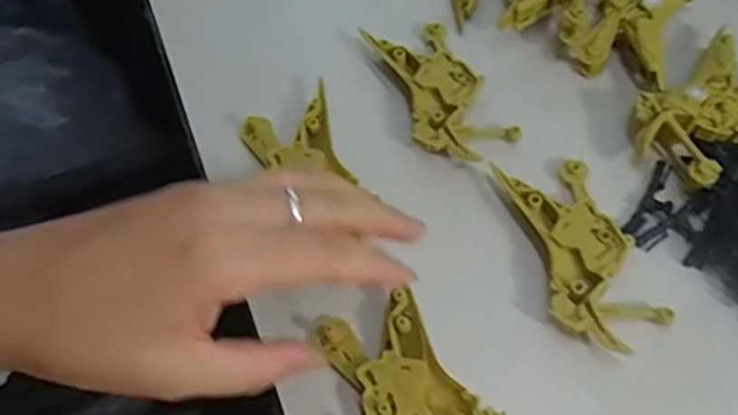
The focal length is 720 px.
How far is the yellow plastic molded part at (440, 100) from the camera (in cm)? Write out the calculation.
Edge pixels: (368, 32), (463, 160)
Physical span ≈ 8.5 cm
Span in pixels = √((463 - 368)² + (160 - 32)²) = 159 px
Distance from the camera = focal length × physical span / span in pixels = 720 × 8.5 / 159 = 38.5 cm
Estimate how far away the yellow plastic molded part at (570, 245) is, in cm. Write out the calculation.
Edge pixels: (517, 178), (619, 353)
Physical span ≈ 9.4 cm
Span in pixels = √((619 - 517)² + (353 - 178)²) = 203 px
Distance from the camera = focal length × physical span / span in pixels = 720 × 9.4 / 203 = 33.3 cm
